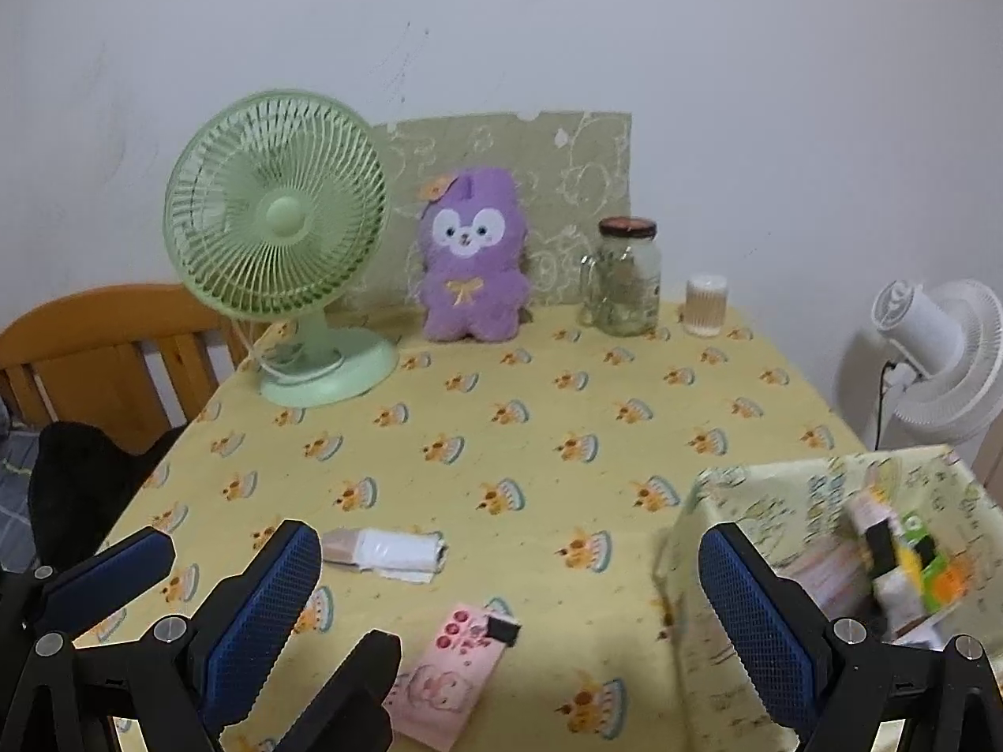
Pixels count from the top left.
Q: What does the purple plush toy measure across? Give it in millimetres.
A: The purple plush toy has a width of 119 millimetres.
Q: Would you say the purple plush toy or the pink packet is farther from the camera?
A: For the purple plush toy versus the pink packet, the deeper object is the purple plush toy.
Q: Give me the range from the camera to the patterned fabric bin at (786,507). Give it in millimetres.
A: By my estimate, the patterned fabric bin at (786,507) is 231 millimetres from the camera.
